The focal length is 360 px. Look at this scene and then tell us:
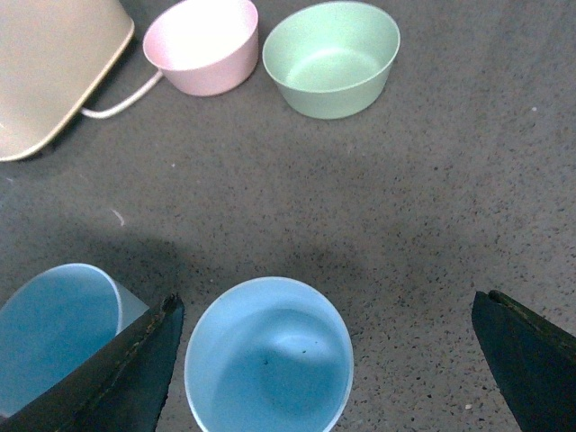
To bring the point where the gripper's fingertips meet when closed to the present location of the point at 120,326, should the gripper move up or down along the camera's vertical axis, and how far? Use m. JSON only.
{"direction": "down", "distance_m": 0.029}

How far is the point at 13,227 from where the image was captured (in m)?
0.330

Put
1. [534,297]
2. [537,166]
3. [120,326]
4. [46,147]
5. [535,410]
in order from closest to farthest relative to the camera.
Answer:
[535,410]
[120,326]
[534,297]
[537,166]
[46,147]

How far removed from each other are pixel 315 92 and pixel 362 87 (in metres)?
0.037

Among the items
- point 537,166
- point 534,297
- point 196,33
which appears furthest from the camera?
point 196,33

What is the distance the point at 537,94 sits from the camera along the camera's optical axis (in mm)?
299

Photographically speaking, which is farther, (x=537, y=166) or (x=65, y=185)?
(x=65, y=185)

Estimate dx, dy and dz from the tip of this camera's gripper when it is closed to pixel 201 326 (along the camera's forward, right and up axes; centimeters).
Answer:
(6.8, -4.9, -2.8)

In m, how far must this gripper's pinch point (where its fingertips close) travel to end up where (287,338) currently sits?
0.146

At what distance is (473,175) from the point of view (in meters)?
0.273

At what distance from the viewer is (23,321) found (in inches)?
7.78

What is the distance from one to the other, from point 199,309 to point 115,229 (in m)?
0.112

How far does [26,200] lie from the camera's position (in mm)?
342

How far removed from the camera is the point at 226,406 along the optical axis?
0.607 ft

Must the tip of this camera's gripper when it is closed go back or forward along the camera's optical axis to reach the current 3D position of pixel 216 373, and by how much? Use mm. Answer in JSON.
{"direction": "forward", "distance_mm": 87}

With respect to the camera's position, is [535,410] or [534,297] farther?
[534,297]

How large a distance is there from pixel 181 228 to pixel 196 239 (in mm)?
19

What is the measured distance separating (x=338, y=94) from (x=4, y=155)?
31.6 centimetres

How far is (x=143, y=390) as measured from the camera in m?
0.079

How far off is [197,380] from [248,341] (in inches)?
2.26

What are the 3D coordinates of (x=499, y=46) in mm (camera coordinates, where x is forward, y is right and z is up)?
(333, 198, 163)

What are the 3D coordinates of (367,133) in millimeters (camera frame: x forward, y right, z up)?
(309, 68, 75)

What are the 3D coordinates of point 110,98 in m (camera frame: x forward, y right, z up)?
(0.389, -0.195, 0.133)

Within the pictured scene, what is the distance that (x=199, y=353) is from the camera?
17.0 cm

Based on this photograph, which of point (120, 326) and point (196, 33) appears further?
point (196, 33)

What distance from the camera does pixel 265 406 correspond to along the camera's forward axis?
214 millimetres

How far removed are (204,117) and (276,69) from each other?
0.084m
